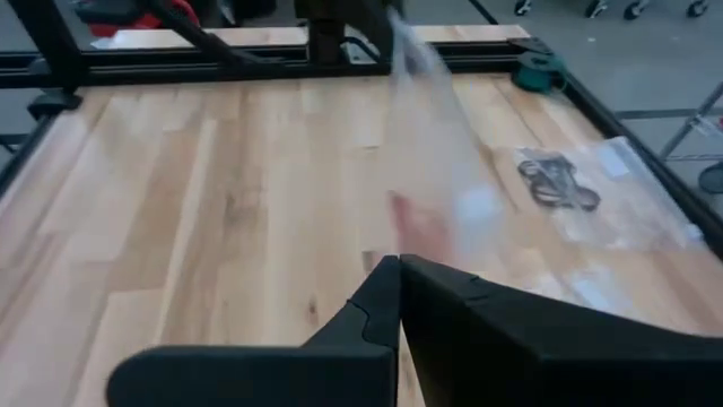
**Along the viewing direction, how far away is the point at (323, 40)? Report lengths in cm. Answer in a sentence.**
The distance from the camera to the point at (323, 40) is 52.7 cm.

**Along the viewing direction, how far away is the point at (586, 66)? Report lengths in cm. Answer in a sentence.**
Judging by eye, the point at (586, 66) is 218.2 cm from the camera.

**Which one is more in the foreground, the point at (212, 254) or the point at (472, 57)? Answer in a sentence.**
Out of the point at (212, 254) and the point at (472, 57), closest to the camera is the point at (212, 254).

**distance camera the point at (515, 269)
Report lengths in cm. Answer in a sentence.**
In this image, the depth of the point at (515, 269) is roughly 34.8 cm.

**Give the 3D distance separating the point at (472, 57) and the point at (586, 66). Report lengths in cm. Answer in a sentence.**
Taking depth into account, the point at (472, 57) and the point at (586, 66) are 204.6 cm apart.

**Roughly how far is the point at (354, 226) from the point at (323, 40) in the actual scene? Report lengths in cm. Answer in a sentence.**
The straight-line distance between the point at (354, 226) and the point at (323, 40) is 30.7 cm.

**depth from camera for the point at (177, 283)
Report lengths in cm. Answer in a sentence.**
In camera coordinates, the point at (177, 283) has a depth of 32.1 cm.

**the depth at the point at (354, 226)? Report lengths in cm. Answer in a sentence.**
From the viewpoint of this photo, the point at (354, 226) is 37.3 cm away.

